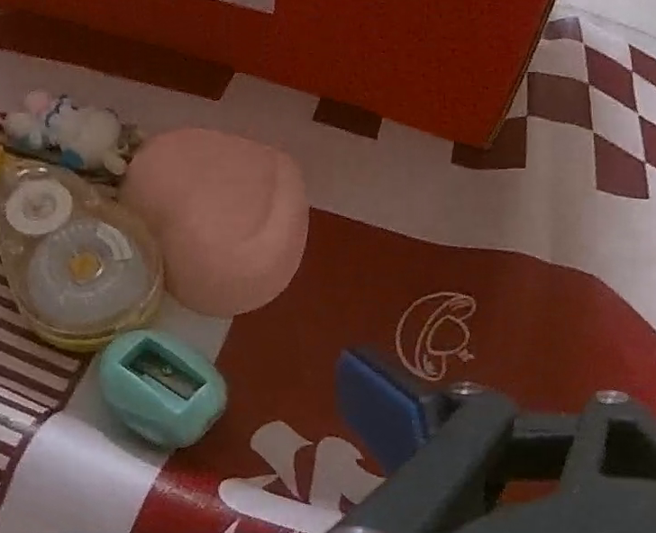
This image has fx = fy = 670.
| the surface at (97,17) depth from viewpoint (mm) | 276 |
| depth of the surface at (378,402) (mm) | 114 |
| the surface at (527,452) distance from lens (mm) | 92 |
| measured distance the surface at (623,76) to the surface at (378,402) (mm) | 276 |
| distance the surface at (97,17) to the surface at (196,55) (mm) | 50 |
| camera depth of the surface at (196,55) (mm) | 282 |
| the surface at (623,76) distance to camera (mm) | 317 |
